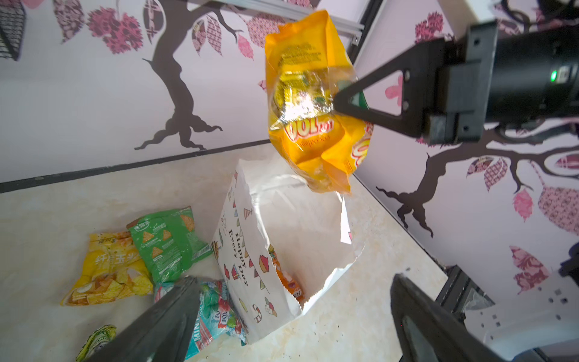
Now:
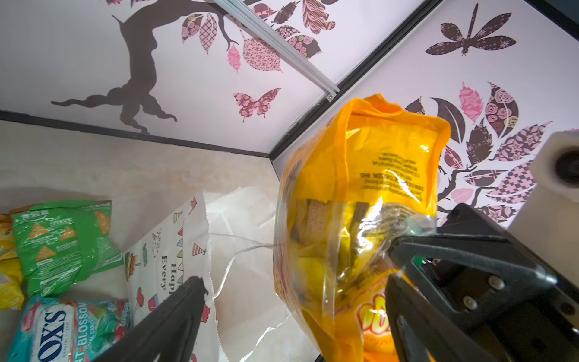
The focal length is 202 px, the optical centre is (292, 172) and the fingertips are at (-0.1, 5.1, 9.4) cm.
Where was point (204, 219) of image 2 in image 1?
[245, 184]
